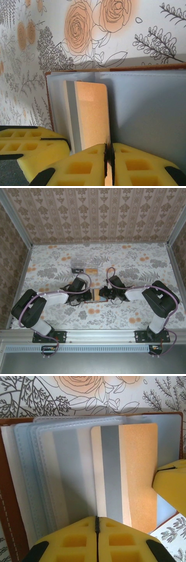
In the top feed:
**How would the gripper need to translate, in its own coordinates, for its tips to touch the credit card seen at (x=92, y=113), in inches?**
left: 0.4 inches, then up: 0.7 inches, then forward: 0.6 inches

